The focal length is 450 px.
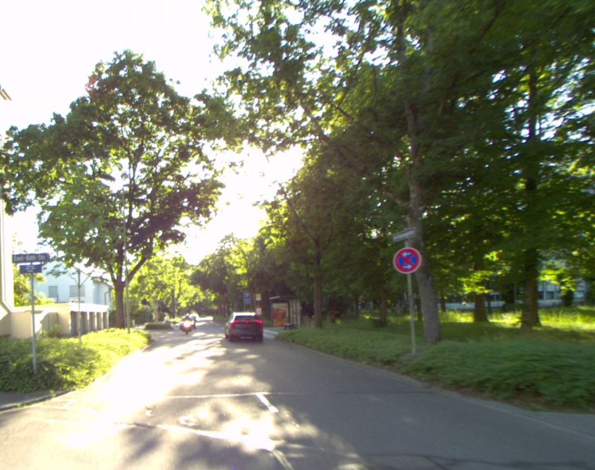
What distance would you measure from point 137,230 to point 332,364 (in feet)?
46.1

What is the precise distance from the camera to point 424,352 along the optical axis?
40.7ft

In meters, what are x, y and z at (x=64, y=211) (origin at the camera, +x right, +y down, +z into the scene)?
(-7.69, -0.94, 13.78)

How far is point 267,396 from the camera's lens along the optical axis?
8668 mm

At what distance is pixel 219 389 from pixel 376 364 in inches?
187

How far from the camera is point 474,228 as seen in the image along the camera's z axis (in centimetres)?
1738

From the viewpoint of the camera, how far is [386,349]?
1375 centimetres

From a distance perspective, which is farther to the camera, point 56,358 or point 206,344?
point 206,344

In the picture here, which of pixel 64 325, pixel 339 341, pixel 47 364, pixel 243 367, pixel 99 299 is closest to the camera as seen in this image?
pixel 47 364

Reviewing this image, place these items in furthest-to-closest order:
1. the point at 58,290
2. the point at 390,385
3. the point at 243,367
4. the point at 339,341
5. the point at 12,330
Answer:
the point at 58,290, the point at 12,330, the point at 339,341, the point at 243,367, the point at 390,385

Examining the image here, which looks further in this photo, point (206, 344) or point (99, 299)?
point (99, 299)

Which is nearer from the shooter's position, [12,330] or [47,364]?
[47,364]

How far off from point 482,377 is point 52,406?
7.75 metres

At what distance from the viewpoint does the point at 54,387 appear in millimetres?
8123

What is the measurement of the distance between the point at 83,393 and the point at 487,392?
7.62m

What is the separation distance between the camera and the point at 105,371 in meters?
11.2

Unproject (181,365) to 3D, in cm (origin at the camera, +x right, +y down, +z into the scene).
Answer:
(-381, 425, 1400)

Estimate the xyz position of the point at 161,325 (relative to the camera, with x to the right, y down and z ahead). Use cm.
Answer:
(-1436, 935, 4497)

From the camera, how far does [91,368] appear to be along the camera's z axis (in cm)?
982

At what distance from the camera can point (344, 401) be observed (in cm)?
866

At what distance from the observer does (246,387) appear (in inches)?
380

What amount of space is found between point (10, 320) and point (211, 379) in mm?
18625

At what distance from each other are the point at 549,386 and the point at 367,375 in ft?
16.9
